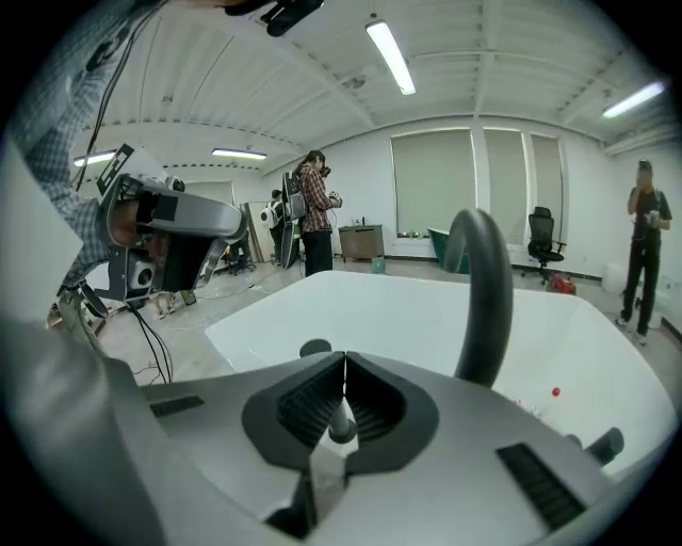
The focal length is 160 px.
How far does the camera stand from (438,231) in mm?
2524

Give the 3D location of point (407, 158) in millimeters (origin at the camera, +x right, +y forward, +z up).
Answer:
(1370, 2937, 2465)

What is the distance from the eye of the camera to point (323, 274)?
101.5 cm

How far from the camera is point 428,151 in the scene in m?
2.69

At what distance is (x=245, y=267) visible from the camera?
12.494 feet

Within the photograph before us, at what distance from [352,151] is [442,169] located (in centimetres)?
206.3

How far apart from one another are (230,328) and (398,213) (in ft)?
12.03

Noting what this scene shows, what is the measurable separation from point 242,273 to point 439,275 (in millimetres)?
4436

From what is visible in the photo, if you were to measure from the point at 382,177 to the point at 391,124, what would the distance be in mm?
1216

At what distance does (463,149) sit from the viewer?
232.6 centimetres

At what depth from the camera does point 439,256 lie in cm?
275.1

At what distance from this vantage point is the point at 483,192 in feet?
7.80

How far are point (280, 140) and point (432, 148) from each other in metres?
3.45

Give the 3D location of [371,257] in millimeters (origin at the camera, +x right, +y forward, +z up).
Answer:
(599, 3520, 323)

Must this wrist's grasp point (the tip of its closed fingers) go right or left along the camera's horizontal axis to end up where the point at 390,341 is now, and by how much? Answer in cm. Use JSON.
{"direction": "right", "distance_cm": 26.2}

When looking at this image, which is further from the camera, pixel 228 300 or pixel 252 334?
pixel 228 300

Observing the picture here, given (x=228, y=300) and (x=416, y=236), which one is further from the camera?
(x=416, y=236)

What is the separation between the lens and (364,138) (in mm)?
3056

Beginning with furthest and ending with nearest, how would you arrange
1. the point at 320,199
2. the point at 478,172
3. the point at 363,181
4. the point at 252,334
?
1. the point at 363,181
2. the point at 478,172
3. the point at 320,199
4. the point at 252,334

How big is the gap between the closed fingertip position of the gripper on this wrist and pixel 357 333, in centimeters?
84.5

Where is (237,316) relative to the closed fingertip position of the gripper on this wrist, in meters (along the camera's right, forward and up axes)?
(-0.450, 0.495, -0.135)

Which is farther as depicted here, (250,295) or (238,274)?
(238,274)

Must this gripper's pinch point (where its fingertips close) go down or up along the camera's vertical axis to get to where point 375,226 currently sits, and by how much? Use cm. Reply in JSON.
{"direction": "up", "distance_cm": 101.9}

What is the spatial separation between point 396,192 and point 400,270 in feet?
5.85

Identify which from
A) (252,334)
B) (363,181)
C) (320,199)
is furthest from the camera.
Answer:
(363,181)

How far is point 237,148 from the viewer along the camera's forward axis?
2.75 m

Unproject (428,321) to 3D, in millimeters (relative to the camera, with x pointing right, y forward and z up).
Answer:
(439, 762, -256)
